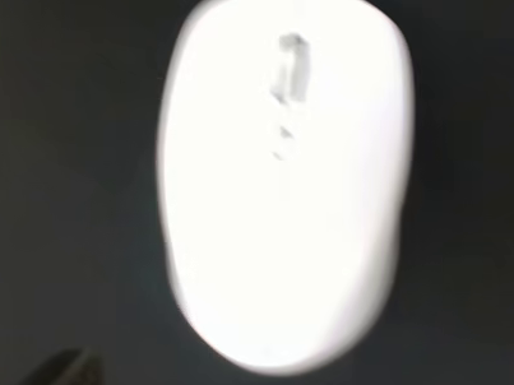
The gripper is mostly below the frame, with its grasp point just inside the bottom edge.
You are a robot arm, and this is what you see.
How much do I need to move up or down, in my own frame, to center the gripper on the mouse in meters?
Up: 0.007 meters
Measured only along the gripper's pointing direction, how far away from the fingertips is the mouse?
A: 0.045 meters B: 0.094 meters C: 0.194 meters D: 0.022 meters
B: 0.094 meters
How far must the arm move sideways so the gripper is aligned with the mouse in meters?
Left: 0.013 meters
